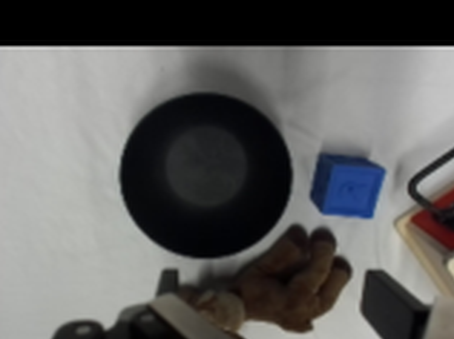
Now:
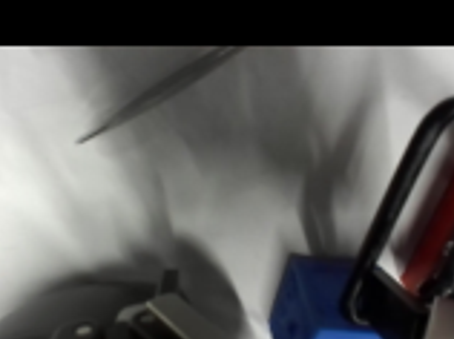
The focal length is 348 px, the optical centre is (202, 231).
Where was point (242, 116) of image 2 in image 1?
[294, 63]
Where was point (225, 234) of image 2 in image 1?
hidden
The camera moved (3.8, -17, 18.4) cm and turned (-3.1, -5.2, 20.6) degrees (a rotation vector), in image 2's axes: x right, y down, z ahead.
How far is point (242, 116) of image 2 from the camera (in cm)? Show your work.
Same point in image 1: (294, 63)
Lens distortion: small
Without the rotation = (294, 63) rotated by (3.1, 5.2, -20.6) degrees = (259, 7)
Parallax in y = 7 - 116 = -109 px
Pixels from centre = 7 - 231 = -224 px
Depth = (focal length × move down - pixels from centre × move ahead) / parallax = (348 × (-17) - (-224) × 18.4) / (-109) = (-5916 - (-4121.6)) / (-109) = -1794.4 / (-109) = 16.5 cm
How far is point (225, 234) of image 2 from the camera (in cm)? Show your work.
Same point in image 1: hidden, so can't triangulate
Estimated depth ≈ 18.8 cm
